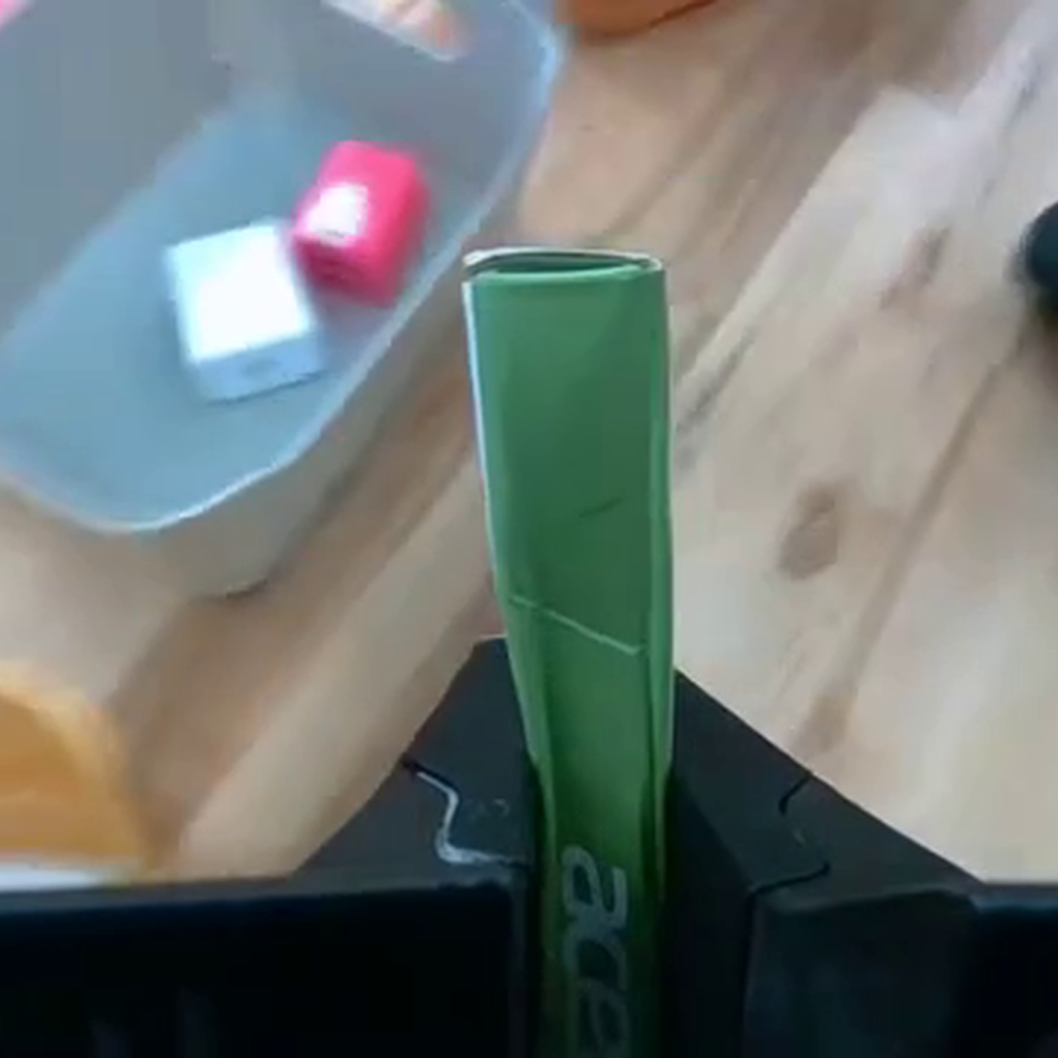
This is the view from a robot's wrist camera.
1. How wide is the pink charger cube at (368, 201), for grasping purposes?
1.6 inches
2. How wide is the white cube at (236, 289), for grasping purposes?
1.6 inches
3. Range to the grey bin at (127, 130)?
12.7 inches
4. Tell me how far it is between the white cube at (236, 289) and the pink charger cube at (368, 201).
2.0 inches
